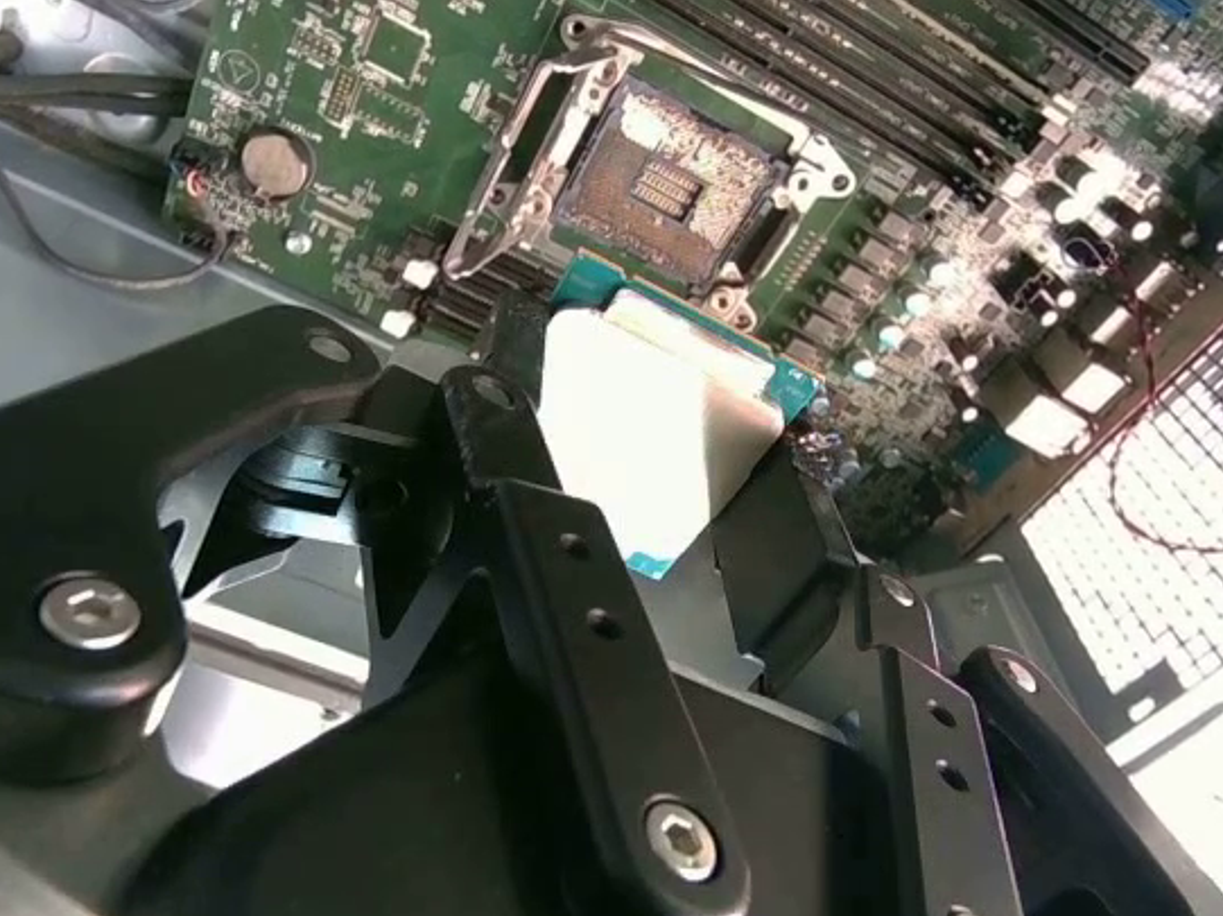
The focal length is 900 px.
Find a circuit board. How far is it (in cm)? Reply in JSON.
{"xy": [878, 139], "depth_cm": 27.4}
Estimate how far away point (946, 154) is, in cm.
27.5
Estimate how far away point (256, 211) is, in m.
0.294
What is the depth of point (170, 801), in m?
0.063
